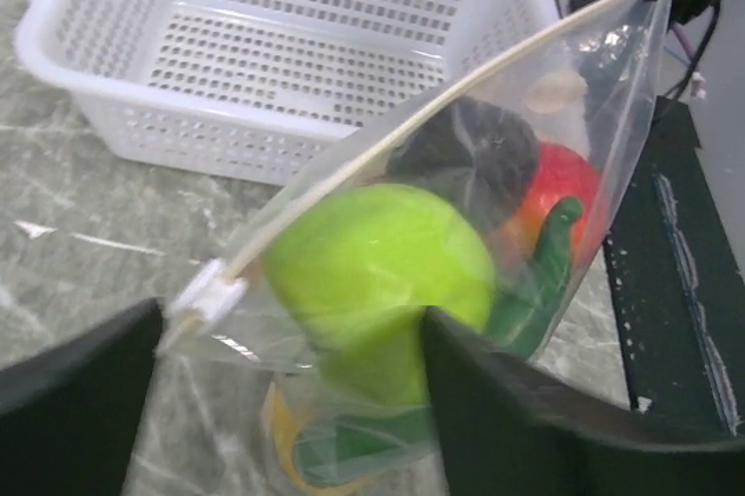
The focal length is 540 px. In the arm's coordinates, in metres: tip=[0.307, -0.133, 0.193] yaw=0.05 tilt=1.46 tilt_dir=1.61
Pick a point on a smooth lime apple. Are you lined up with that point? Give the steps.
Smooth lime apple: pixel (382, 250)
Where the gripper would land if lowered vertically: (287, 325)
Gap right in the picture ≈ 0.024 m
Gap up in the picture ≈ 0.017 m
Picture right, in the arm's axes = (cos(yaw), sin(yaw)) = (cos(0.05), sin(0.05)) = (0.999, 0.050)
Picture up, in the arm's axes = (-sin(yaw), cos(yaw)) = (-0.050, 0.999)
Move = gap right × picture right + gap up × picture up = 0.024 × (0.999, 0.050) + 0.017 × (-0.050, 0.999) = (0.023, 0.018) m
New position = tip + move = (0.307, -0.133) + (0.023, 0.018) = (0.330, -0.115) m
Distance to move = √(0.023² + 0.018²) = 0.029 m
Lined up (within 0.02 m)? 0.029 ≥ 0.02, so no
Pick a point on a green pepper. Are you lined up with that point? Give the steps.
Green pepper: pixel (523, 315)
Where the gripper would land if lowered vertically: (287, 325)
Gap right in the picture ≈ 0.078 m
Gap up in the picture ≈ 0.013 m
Picture right, in the arm's axes = (cos(yaw), sin(yaw)) = (cos(0.05), sin(0.05)) = (0.999, 0.050)
Picture up, in the arm's axes = (-sin(yaw), cos(yaw)) = (-0.050, 0.999)
Move = gap right × picture right + gap up × picture up = 0.078 × (0.999, 0.050) + 0.013 × (-0.050, 0.999) = (0.077, 0.017) m
New position = tip + move = (0.307, -0.133) + (0.077, 0.017) = (0.384, -0.116) m
Distance to move = √(0.077² + 0.017²) = 0.079 m
Lined up (within 0.02 m)? 0.079 ≥ 0.02, so no
